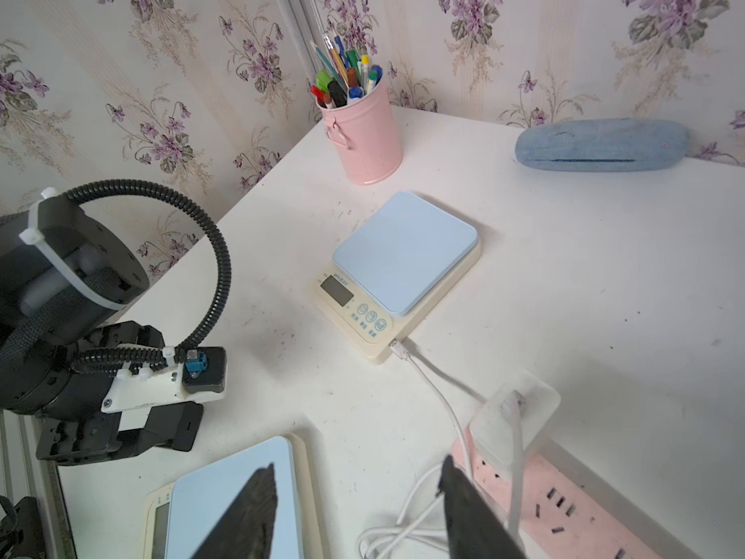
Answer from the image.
I need to line up with the pale blue platform at (401, 252). How far sideways? 5.0 centimeters right
Along the gripper's pointing direction, would the pink power strip at (588, 543) lie beyond a 4 centimeters advance? Yes
Looking at the image, does the pink power strip at (588, 543) sit to the right of the end effector? Yes
Report the pink power strip at (588, 543)'s offset above or below the gripper's aim line in the tool frame. 13.4 centimeters down
